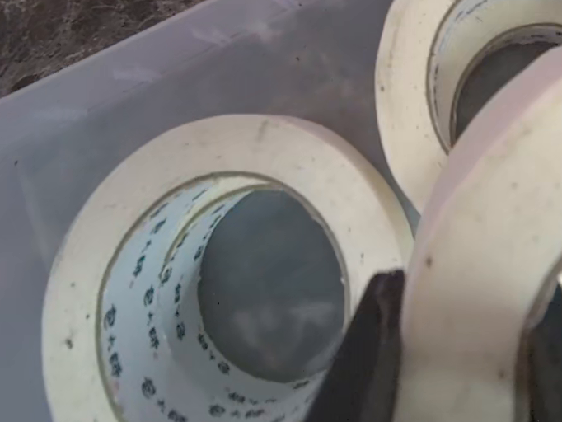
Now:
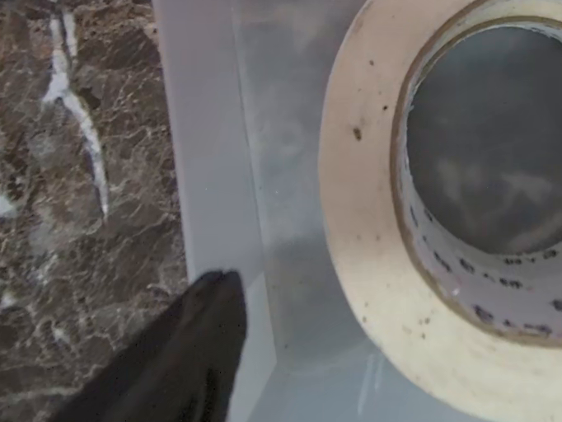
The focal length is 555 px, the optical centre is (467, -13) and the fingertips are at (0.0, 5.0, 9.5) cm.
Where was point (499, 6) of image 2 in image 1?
[180, 204]
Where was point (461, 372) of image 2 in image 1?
out of view
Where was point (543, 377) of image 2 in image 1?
out of view
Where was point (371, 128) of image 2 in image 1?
[79, 335]
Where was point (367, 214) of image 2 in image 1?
[84, 405]
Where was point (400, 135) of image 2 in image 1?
[116, 327]
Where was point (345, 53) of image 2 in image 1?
[53, 282]
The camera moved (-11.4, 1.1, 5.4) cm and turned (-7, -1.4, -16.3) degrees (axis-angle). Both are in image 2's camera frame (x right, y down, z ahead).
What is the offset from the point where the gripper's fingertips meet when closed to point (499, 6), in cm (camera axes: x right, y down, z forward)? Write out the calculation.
Same point in image 1: (180, 204)
Lens distortion: small
Corrected for the turn = (180, 204) rotated by (7, 1.4, 16.3) degrees = (167, 46)
Disparity in x = 167 − 499 = -332 px
Pixels from centre = 167 − 467 = -300 px
Depth = (focal length × move right − pixels from centre × move ahead) ÷ disparity = (555 × (-11.4) − (-300) × 5.4) ÷ (-332) = (-6327 − (-1620)) ÷ (-332) = -4707 ÷ (-332) = 14.2 cm
Right of the camera = (x − centre x) × depth ÷ focal length = (499 − 467) × 14.2 ÷ 555 = 0.8 cm
Down from the camera = (y − centre y) × depth ÷ focal length = (6 − (-13)) × 14.2 ÷ 555 = 0.5 cm
Offset = (right, down, depth) − fingertips = (0.8, 0.5, 14.2) − (0.0, 5.0, 9.5) = (0.8, -4.5, 4.7) cm
Would the fingertips close on that exact spot? no
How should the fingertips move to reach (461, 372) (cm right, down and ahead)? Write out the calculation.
Same point in image 1: out of view, so can't triangulate
Estimated depth ≈ 12.7 cm
Right of the camera ≈ -0.1 cm
Down from the camera ≈ 8.3 cm
Offset = (right, down, depth) − fingertips = (-0.1, 8.3, 12.7) − (0.0, 5.0, 9.5) = (-0.1, 3.3, 3.2) cm
Would the fingertips close on that exact spot? no
